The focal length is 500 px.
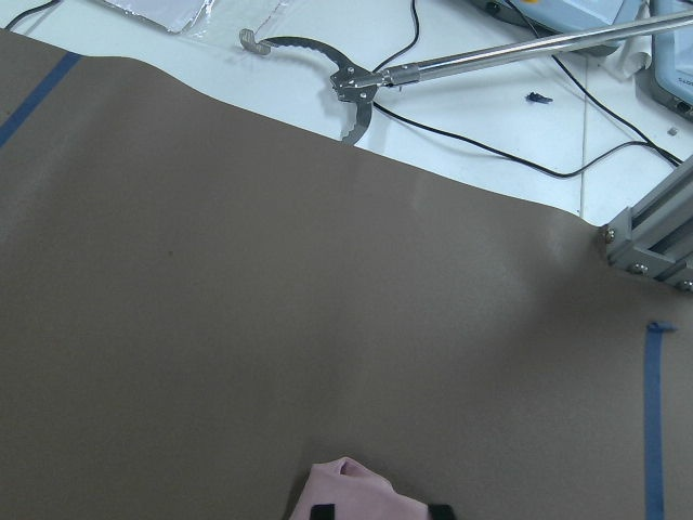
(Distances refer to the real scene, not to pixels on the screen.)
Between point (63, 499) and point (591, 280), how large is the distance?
30.3 cm

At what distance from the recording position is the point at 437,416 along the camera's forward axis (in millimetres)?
255

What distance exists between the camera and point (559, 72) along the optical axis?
587 millimetres

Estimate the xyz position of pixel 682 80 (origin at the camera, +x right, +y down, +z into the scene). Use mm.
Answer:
(383, -208, 572)

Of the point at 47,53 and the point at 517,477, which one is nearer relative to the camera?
the point at 517,477

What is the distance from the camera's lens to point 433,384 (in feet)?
0.863

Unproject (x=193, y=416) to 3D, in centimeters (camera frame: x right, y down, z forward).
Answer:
(-7.2, 7.2, 23.5)

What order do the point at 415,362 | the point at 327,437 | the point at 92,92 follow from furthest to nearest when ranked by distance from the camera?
the point at 92,92 → the point at 415,362 → the point at 327,437

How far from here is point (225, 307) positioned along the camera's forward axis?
0.867ft

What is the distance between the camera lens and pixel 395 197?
31.9 cm

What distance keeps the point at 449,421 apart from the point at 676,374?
5.69 inches

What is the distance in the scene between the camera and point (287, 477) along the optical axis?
0.753 ft

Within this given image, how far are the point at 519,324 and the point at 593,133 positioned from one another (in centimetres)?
35.3

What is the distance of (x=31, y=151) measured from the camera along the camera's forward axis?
0.948ft

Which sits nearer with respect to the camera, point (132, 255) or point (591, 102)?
point (132, 255)

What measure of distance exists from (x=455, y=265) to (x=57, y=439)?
0.222 m

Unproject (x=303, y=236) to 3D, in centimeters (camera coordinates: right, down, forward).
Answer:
(-2.5, -1.5, 29.3)

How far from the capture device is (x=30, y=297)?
0.816ft

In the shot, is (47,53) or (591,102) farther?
(591,102)

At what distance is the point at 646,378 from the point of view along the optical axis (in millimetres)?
286

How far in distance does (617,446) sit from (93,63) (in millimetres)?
388

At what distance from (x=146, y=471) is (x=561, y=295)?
0.244m

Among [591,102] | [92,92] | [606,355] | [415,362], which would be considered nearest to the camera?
[415,362]
